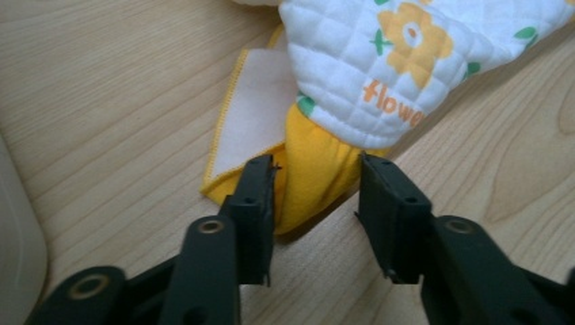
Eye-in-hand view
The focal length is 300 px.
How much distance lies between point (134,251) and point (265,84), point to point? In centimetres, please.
About 8.8cm.

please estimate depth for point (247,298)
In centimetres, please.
The camera is 10.2cm from point (247,298).

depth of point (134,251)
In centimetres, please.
10.9cm, roughly.

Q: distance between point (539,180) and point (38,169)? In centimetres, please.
20.7cm

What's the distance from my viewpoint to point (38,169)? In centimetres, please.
Around 12.3cm.

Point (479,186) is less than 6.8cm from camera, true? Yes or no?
No

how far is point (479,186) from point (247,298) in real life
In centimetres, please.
Estimated: 10.0cm.

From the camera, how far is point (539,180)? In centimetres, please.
Roughly 11.9cm from the viewpoint.

